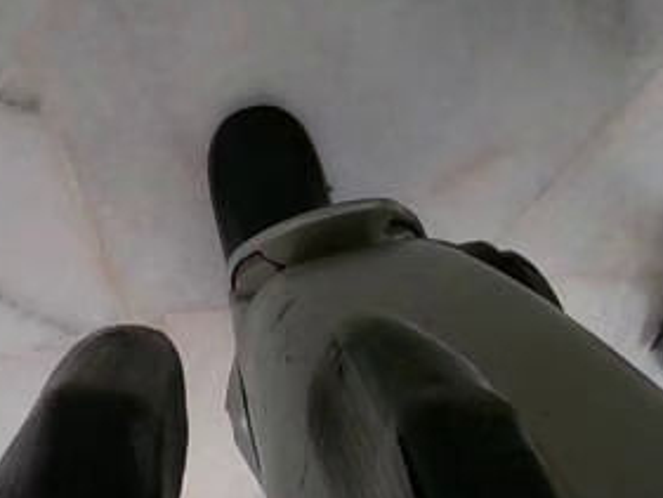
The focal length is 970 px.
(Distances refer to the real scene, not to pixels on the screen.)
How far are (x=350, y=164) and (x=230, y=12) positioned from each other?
0.123m

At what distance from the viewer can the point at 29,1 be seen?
1.951 feet

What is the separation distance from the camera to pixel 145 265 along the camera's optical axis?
63.0 cm

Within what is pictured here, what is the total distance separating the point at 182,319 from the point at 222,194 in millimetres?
94

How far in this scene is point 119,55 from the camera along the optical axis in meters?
0.606

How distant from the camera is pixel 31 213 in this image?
61.7 centimetres

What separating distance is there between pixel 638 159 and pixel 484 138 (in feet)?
0.326

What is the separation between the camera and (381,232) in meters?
0.288

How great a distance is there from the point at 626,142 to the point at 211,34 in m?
0.274

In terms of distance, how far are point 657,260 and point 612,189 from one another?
57mm

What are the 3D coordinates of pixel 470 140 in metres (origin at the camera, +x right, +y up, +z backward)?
(0.086, 0.068, -0.640)

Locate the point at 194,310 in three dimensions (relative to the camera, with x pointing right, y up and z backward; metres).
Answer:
(-0.093, -0.042, -0.638)

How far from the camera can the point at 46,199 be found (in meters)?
0.616

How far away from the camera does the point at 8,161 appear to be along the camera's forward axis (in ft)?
2.001

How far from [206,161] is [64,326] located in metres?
0.147

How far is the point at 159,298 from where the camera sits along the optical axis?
2.081 ft

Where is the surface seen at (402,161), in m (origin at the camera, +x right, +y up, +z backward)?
(0.043, 0.055, -0.637)

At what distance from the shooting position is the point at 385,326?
97 mm
